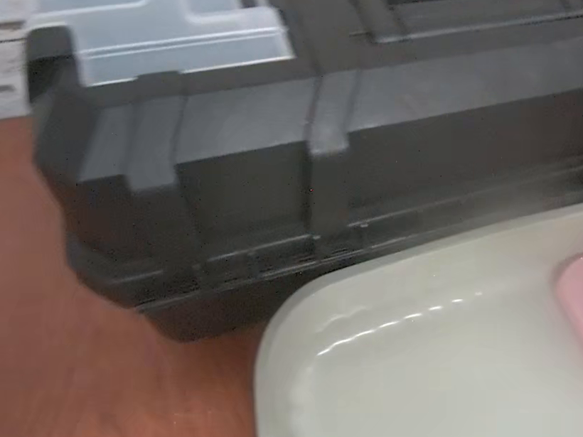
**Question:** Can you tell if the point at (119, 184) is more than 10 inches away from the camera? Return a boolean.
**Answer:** false

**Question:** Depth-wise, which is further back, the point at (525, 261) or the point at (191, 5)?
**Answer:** point at (525, 261)

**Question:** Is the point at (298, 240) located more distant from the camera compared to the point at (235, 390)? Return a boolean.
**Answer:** false

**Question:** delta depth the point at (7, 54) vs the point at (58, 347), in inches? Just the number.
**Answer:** 3.3

